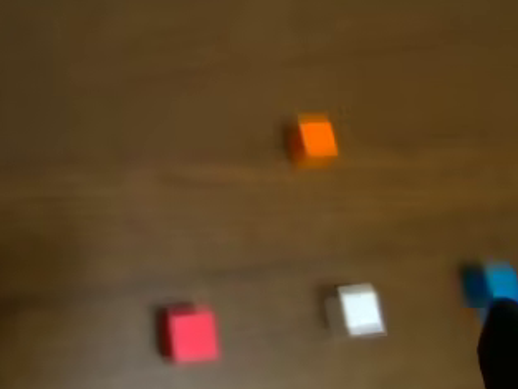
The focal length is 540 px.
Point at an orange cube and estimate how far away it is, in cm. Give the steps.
Position in the image: (311, 139)
Opposite edges: (312, 115), (312, 164)
Span in the image = 164 − 115 = 49 px
Real span ≈ 3.6 cm
Distance from the camera = focal length × real span / span in the image = 540 × 3.6 / 49 = 39.7 cm
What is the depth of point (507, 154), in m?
0.467
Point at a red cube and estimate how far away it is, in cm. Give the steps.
Position in the image: (189, 328)
Opposite edges: (188, 307), (193, 361)
Span in the image = √((193 − 188)² + (361 − 307)²) = 54 px
Real span ≈ 3.0 cm
Distance from the camera = focal length × real span / span in the image = 540 × 3.0 / 54 = 30.0 cm
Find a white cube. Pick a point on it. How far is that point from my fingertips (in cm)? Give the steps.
Where the fingertips would meet: at (218, 329), depth ≈ 9.6 cm
White cube: at (363, 316), depth ≈ 34.4 cm
Ahead = object depth − fingertip depth = 34.4 − 9.6 = 24.8 cm
Right of the fingertips ≈ 9.4 cm
Down from the fingertips ≈ 8.4 cm
Straight-line distance = √(ahead² + right² + down²) = √(24.8² + 9.4² + 8.4²) = 27.8 cm
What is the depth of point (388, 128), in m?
0.440
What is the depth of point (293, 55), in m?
0.439
